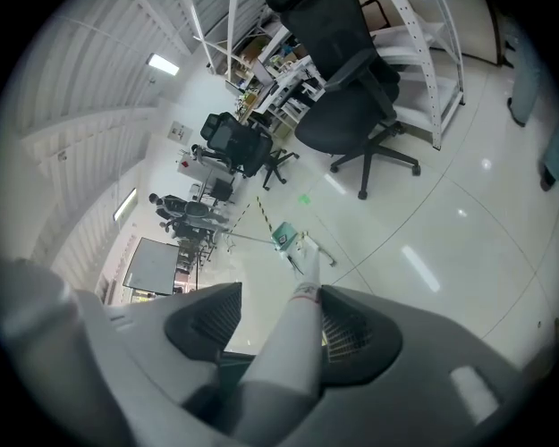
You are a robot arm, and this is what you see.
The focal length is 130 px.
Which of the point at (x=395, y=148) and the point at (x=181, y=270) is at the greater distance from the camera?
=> the point at (x=181, y=270)
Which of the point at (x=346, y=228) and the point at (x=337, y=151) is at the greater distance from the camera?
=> the point at (x=346, y=228)
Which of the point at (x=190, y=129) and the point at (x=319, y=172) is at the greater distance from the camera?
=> the point at (x=190, y=129)
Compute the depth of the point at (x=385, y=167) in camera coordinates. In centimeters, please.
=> 78.7 cm
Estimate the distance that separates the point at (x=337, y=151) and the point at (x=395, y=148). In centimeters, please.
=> 67.1 cm
